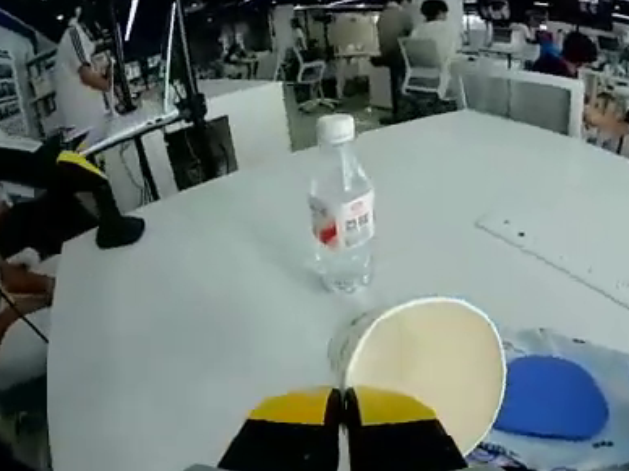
(1) depth from camera for pixel 568,298
Answer in meters.
Solution: 0.301 m.
(2) depth from camera for pixel 312,305
Answer in meters.
Solution: 0.358 m.
(3) depth from camera for the white flat strip at 577,272
Answer in meters.
Solution: 0.332 m.
(4) depth from camera for the bottle at 342,225
Answer in meters.
Solution: 0.305 m.
(5) depth from camera for the paper cup at 430,358
Answer in meters.
Solution: 0.131 m.
(6) depth from camera for pixel 427,125
Answer in meters.
Solution: 0.896 m.
(7) Of pixel 201,140 and pixel 299,39, which lies nearer to the camera?
Solution: Pixel 201,140.
(8) If I'm looking through this camera, how far away is pixel 423,72 in meters?
Solution: 2.789 m.
